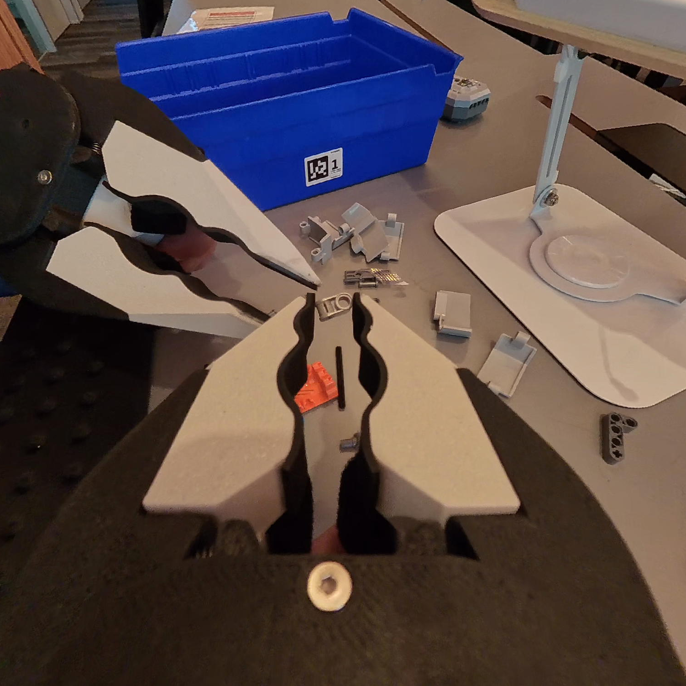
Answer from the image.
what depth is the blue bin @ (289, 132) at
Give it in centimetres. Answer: The depth is 30.4 cm.
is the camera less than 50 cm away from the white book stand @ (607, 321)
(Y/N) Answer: Y
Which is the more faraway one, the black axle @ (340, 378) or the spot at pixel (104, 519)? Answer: The black axle @ (340, 378), I'd say.
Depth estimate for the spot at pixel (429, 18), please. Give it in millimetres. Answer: Roughly 874 mm.
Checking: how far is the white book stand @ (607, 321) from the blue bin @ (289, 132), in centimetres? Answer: 29.0 cm or so.
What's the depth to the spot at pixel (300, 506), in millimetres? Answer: It's roughly 199 mm from the lens.
